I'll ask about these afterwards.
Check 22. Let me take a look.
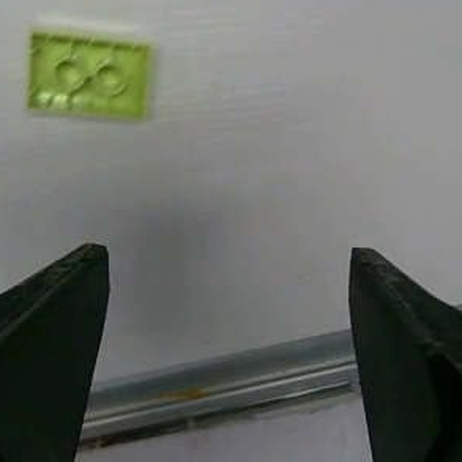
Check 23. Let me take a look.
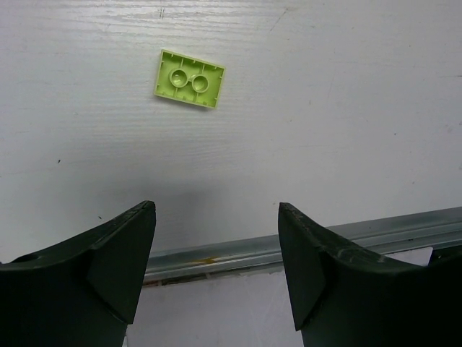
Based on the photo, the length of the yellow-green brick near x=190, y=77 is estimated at 47 mm.
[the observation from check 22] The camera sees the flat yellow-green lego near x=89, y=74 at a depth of 256 mm.
